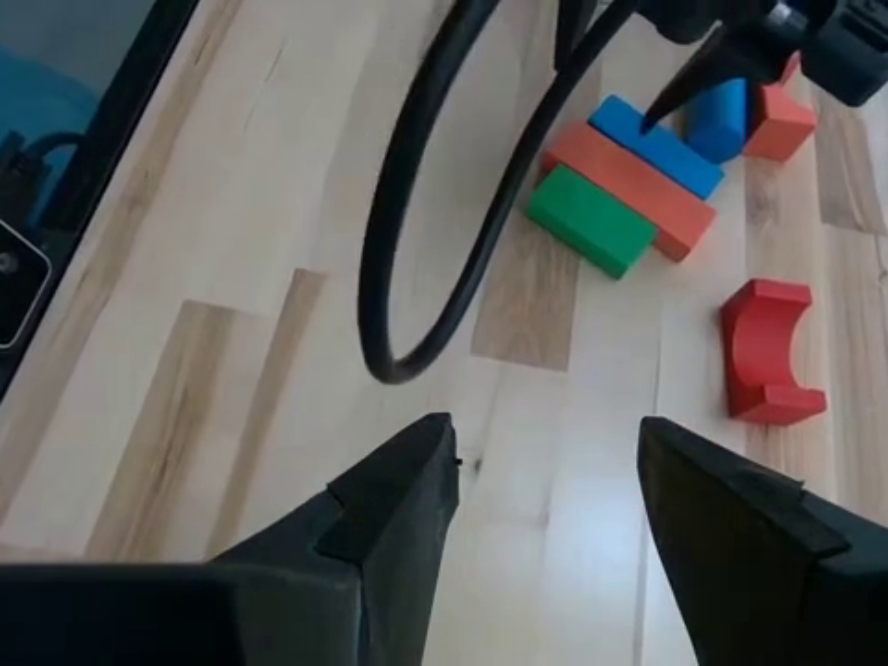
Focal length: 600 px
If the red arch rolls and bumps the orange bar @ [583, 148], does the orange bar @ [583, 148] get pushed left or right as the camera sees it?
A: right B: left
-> B
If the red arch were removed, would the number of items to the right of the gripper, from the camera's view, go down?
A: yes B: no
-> A
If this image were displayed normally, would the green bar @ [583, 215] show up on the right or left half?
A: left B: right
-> B
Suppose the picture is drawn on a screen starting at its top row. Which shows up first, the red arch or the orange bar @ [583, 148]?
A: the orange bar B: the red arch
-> A
